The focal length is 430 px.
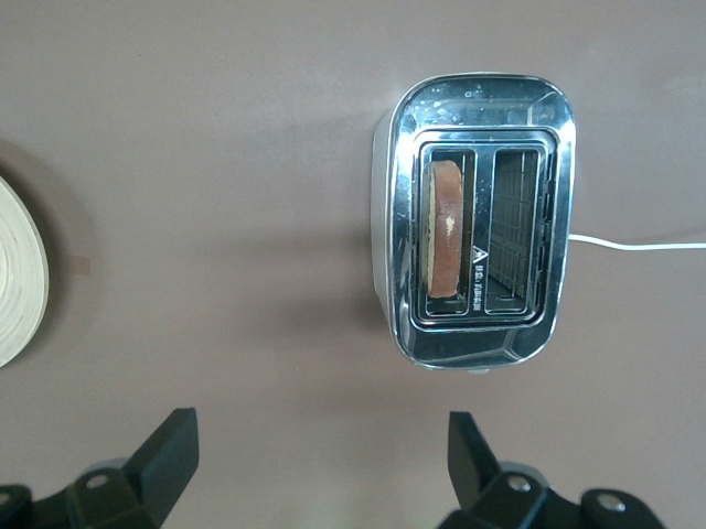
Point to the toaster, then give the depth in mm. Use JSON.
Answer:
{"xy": [474, 220], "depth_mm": 353}

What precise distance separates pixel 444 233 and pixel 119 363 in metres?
0.475

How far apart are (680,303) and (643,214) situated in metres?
0.141

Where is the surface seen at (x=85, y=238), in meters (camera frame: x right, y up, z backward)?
(-0.332, 0.034, -0.519)

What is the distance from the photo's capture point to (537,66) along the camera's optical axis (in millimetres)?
500

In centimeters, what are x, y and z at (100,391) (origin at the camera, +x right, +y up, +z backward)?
(-33.9, -16.7, -56.3)

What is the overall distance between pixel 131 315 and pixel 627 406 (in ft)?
2.272

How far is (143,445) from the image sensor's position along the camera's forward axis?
0.124 metres

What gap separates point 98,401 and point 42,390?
0.240 ft

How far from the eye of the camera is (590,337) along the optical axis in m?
0.581

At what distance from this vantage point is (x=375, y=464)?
1.991 feet

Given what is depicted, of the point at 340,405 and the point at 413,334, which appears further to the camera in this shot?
the point at 340,405

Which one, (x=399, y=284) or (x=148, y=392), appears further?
(x=148, y=392)

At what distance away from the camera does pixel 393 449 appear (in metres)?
0.603

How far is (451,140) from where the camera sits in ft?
1.103

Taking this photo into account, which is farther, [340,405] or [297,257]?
[340,405]

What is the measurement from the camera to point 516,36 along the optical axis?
0.491 m

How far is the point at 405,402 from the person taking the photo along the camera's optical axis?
58.8cm
